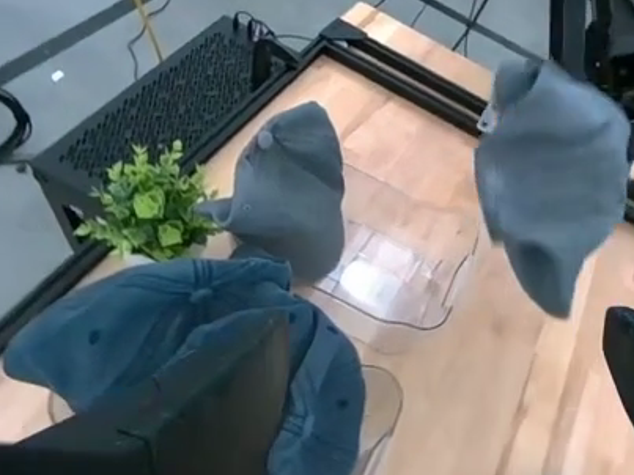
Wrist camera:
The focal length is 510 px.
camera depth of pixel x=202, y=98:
113.6 centimeters
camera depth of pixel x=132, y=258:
51.6 centimeters
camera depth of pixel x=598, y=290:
67.2 centimeters
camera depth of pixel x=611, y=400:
58.4 centimeters
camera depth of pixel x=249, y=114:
74.4 centimeters
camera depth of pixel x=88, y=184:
97.4 centimeters
